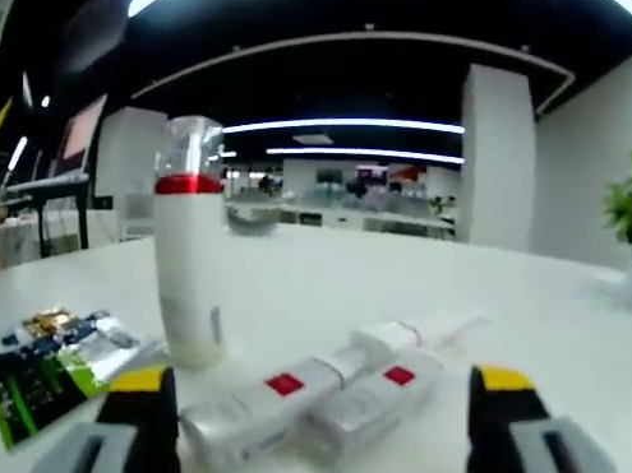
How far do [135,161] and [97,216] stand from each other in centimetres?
317.0

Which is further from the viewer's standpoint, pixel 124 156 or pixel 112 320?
pixel 124 156

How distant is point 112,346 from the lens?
0.15m

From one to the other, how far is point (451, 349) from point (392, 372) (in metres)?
0.12

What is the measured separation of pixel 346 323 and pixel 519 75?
372.8cm

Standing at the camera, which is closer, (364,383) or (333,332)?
(364,383)

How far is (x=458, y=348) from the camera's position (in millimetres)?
205

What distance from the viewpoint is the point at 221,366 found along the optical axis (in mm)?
168

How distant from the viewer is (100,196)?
3585 millimetres

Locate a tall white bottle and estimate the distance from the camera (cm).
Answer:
(190,272), 14.6 cm

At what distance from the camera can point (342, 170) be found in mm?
5256

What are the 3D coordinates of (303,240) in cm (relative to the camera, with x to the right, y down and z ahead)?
(-3.7, 1.1, 77.3)

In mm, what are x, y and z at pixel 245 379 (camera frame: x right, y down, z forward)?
(-48, 96, 158)

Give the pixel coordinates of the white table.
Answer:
(554, 374)

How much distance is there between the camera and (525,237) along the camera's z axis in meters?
2.34

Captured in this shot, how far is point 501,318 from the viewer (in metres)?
0.27

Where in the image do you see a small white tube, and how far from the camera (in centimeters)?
[407, 332], 17.6 centimeters

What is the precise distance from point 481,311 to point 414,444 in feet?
0.83

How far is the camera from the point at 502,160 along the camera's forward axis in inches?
93.48

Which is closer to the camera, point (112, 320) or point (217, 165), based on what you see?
point (217, 165)
